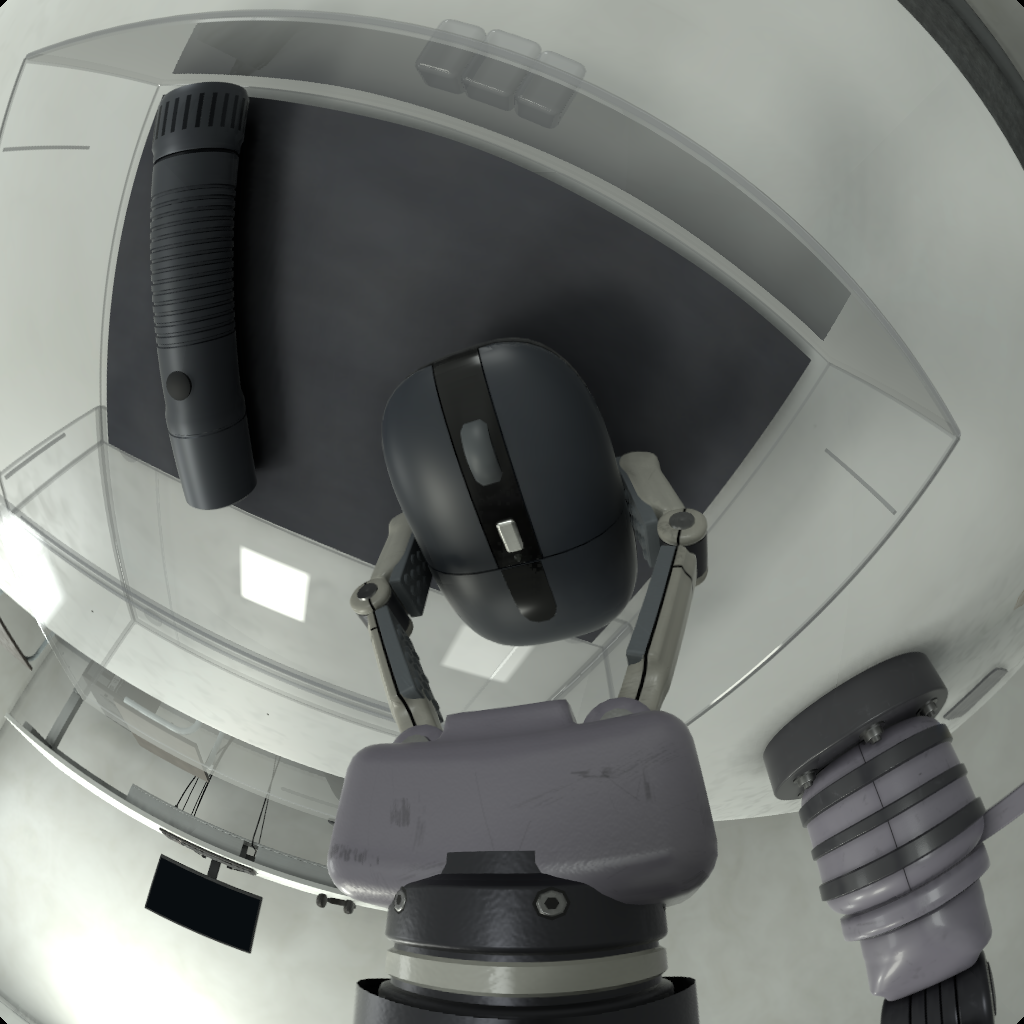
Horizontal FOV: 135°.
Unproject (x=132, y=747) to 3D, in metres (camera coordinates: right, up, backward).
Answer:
(-2.458, -1.525, -1.737)

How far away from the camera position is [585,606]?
0.388 feet

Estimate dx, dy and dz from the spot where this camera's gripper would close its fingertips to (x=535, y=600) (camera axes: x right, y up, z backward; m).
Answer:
(0.003, -0.021, 0.014)

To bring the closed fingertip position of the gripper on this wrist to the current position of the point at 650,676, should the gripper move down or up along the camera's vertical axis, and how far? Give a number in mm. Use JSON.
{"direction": "down", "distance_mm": 26}

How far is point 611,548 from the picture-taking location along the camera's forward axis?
112mm

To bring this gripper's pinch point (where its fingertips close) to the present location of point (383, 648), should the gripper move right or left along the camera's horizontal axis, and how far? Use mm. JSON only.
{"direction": "left", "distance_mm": 32}

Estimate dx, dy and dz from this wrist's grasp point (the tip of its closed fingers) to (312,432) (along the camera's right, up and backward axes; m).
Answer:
(-0.080, 0.033, -0.023)

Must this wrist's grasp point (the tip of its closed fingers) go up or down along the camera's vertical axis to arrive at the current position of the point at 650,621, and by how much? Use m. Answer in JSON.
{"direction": "down", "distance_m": 0.018}

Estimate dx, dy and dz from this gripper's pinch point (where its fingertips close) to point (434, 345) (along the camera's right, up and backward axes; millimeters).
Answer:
(-29, 58, -5)

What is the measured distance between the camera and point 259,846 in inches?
46.18

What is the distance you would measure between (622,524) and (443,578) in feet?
0.168

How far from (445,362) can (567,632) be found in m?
0.085

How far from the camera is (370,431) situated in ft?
0.499

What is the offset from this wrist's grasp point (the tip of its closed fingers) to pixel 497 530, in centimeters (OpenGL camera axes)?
(-0.7, -0.2, 2.4)

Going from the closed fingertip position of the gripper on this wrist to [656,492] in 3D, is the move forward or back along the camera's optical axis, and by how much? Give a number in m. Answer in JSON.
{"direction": "back", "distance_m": 0.023}

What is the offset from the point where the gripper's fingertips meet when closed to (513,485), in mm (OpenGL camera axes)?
(-3, 9, 29)

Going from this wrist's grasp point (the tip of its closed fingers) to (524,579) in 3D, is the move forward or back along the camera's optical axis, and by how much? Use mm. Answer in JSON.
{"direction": "back", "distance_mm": 18}

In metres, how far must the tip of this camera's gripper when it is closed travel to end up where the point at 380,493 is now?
0.068

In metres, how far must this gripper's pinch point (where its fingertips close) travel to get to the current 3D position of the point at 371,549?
0.085
